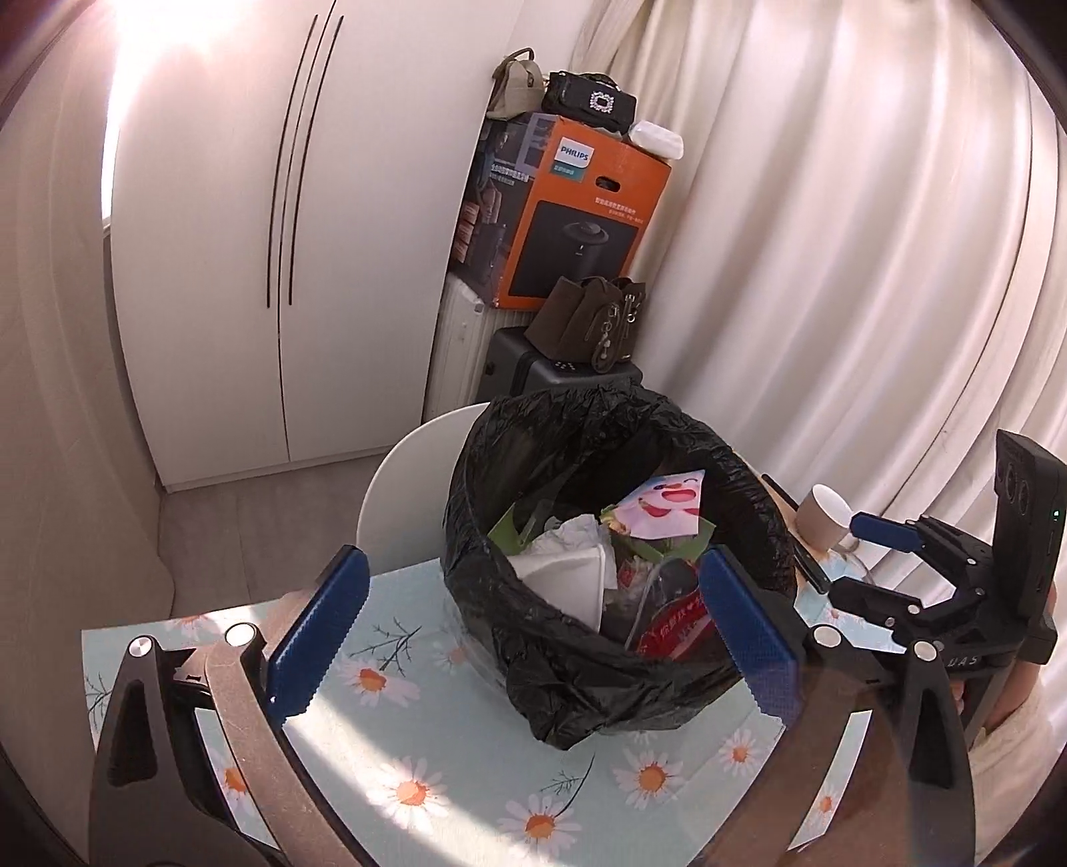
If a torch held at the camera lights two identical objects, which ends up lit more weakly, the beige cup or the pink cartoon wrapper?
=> The beige cup.
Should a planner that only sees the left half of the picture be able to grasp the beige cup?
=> No.
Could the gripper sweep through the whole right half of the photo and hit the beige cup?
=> Yes.
